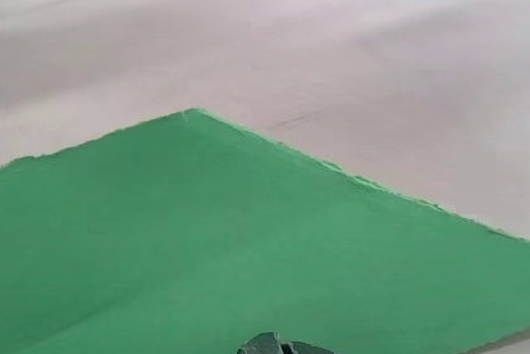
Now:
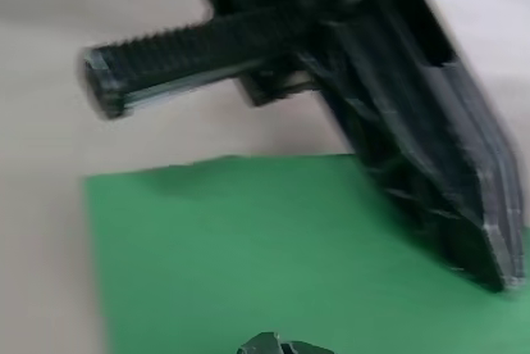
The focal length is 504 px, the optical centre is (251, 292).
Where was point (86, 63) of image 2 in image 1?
moved
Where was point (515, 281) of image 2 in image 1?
moved
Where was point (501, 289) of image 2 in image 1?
moved
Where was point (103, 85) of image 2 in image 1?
moved
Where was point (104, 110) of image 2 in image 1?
moved
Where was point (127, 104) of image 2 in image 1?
moved
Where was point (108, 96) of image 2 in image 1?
moved
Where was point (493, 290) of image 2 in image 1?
moved
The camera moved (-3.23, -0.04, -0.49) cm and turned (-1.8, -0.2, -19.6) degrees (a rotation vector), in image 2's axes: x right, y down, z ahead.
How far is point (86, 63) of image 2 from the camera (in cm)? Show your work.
In image 1: it moved, so can't triangulate
Depth ~ 10.6 cm
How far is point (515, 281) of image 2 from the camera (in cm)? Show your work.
In image 1: it moved, so can't triangulate
Depth ~ 11.9 cm
